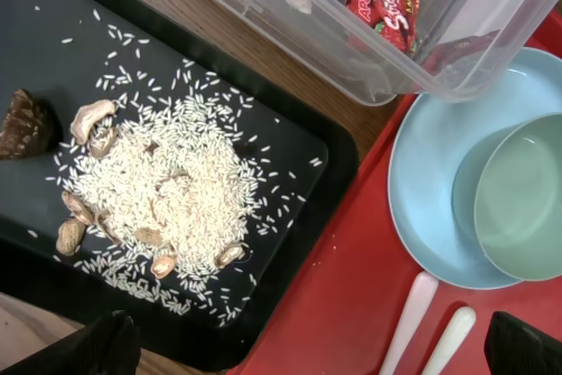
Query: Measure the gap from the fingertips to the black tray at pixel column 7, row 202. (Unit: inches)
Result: Estimated at 9.7 in.
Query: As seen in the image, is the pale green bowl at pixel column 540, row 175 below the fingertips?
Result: No.
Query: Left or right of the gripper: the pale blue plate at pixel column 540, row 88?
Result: Hmm, right.
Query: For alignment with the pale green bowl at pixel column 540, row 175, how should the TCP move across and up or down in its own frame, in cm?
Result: It's 18.8 cm to the right and 3.8 cm down in the gripper's frame.
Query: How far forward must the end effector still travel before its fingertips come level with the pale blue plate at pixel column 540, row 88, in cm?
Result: Looks like 22.0 cm.
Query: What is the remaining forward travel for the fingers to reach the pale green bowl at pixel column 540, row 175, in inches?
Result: 8.2 in or so.
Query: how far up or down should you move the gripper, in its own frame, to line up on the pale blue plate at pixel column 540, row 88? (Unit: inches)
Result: Move the gripper 1.1 in up.
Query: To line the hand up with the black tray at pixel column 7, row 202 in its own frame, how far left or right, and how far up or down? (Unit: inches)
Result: To line the gripper up with the black tray at pixel column 7, row 202 in its own frame, it should move 7.9 in to the left and 1.2 in down.
